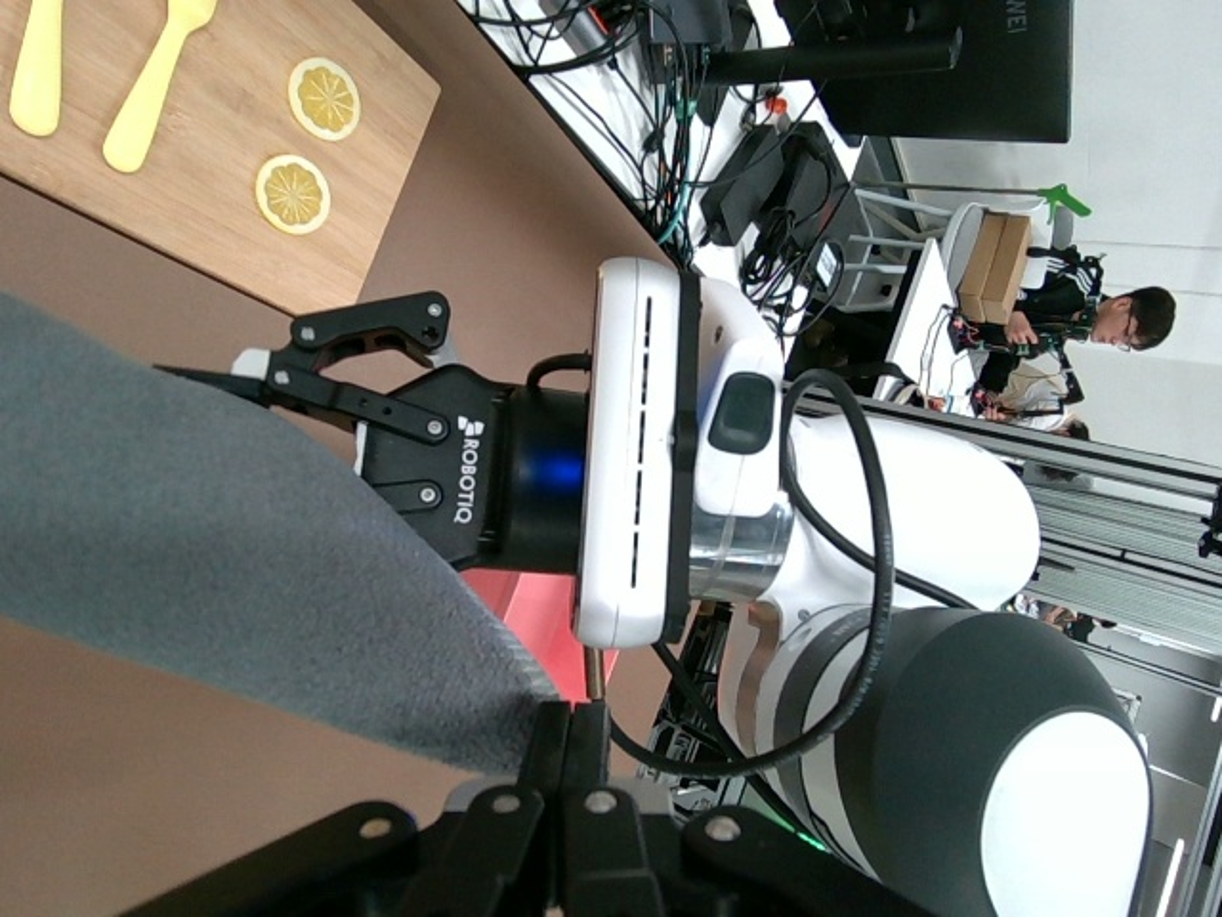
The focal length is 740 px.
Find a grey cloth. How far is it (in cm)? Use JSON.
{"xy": [184, 535], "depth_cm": 16.8}
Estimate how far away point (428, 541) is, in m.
0.26
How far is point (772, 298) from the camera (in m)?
1.26
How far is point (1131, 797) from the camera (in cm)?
23.6
